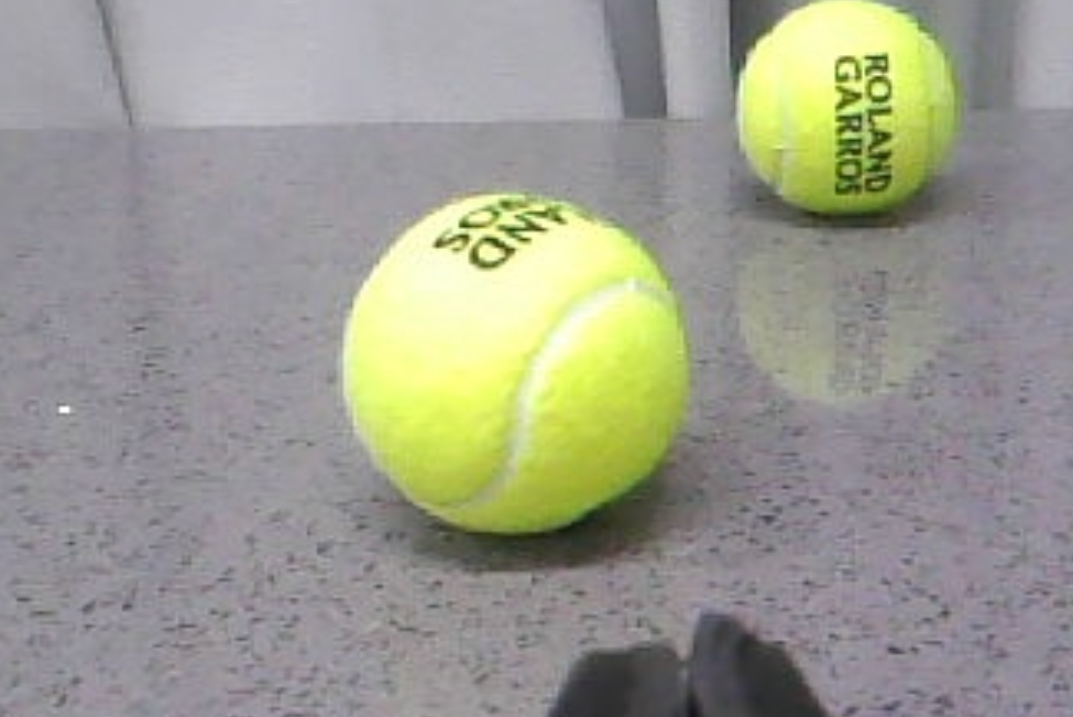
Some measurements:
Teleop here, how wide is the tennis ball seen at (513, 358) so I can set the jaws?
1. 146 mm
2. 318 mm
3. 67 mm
3

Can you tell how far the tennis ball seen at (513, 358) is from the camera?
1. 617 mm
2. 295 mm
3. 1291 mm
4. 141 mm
2

